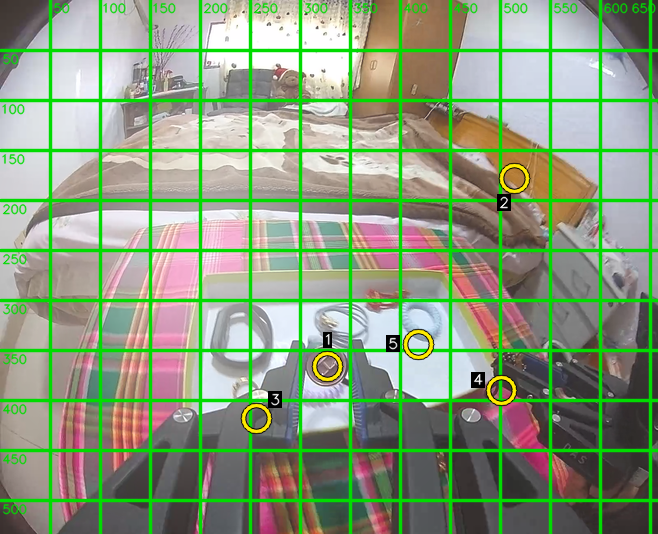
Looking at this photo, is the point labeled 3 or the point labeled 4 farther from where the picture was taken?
point labeled 4

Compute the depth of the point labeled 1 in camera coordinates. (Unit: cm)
11.2

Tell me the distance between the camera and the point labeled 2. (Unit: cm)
105.5

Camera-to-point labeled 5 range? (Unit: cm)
24.9

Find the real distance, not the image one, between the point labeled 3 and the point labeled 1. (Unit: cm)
5.0

